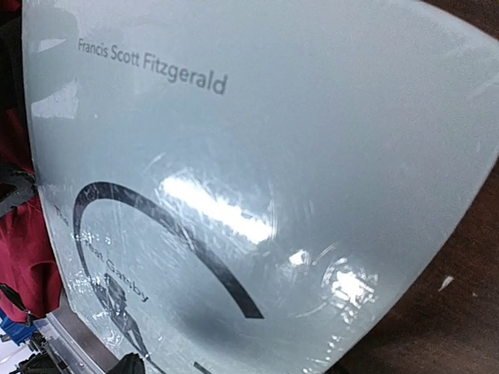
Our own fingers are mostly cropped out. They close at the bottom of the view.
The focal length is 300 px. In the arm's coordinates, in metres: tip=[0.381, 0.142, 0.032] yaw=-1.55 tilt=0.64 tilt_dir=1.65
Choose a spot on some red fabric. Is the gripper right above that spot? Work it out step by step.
Red fabric: at (14, 247)
Where the gripper would land: (237, 357)
Offset right in the picture ≈ -0.187 m
Offset up in the picture ≈ -0.014 m (measured in the arm's xy plane; from this camera angle, the point appears above the landing spot)
Picture right, in the arm's axes = (cos(yaw), sin(yaw)) = (cos(-1.55), sin(-1.55)) = (0.021, -1.000)
Picture up, in the arm's axes = (-sin(yaw), cos(yaw)) = (1.000, 0.021)
Move = offset right · picture right + offset up · picture up = -0.187 · (0.021, -1.000) + (-0.014) · (1.000, 0.021) = (-0.018, 0.187) m
New position = tip + move = (0.381, 0.142) + (-0.018, 0.187) = (0.363, 0.329) m
Distance to move = √((-0.018)² + 0.187²) = 0.188 m
Lined up (within 0.02 m)? 0.188 ≥ 0.02, so no
